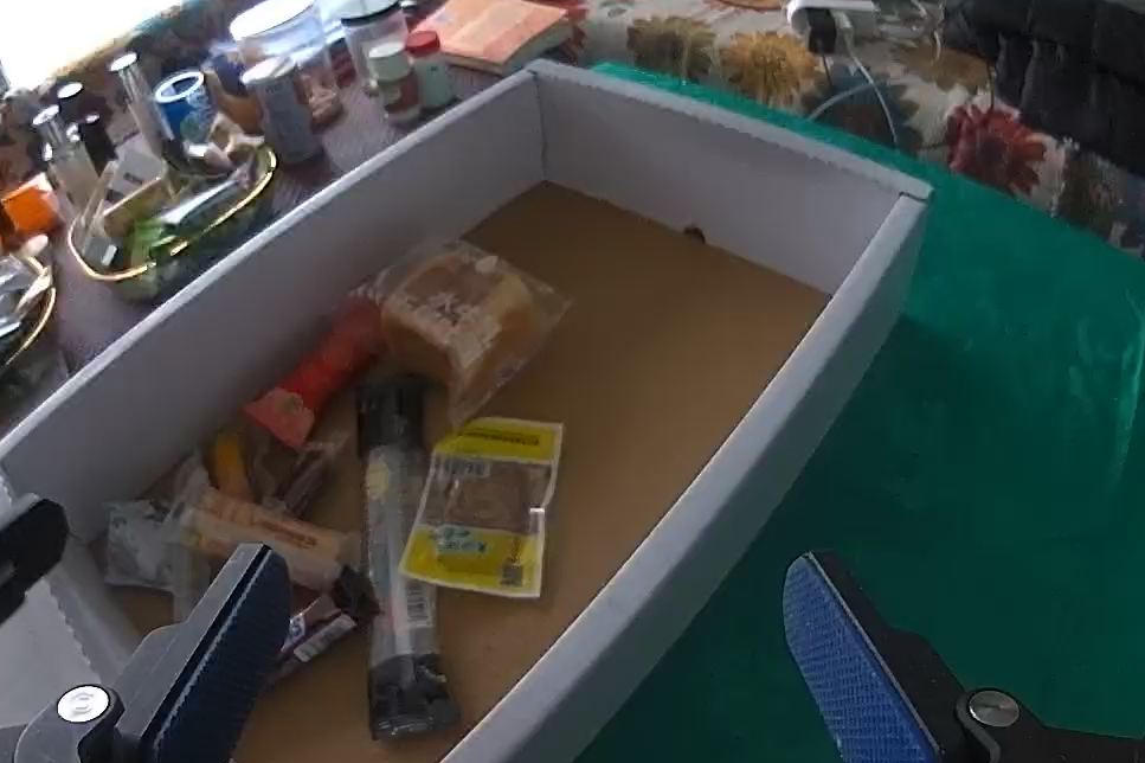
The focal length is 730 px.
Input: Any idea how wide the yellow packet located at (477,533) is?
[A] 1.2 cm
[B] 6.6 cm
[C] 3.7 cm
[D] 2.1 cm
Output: [B]
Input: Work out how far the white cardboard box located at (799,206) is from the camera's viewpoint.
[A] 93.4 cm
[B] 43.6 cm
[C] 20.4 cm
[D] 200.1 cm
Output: [B]
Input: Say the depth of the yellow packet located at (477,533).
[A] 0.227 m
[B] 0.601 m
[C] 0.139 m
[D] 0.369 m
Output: [D]
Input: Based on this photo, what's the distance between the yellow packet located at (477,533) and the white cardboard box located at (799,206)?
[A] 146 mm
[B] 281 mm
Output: [B]
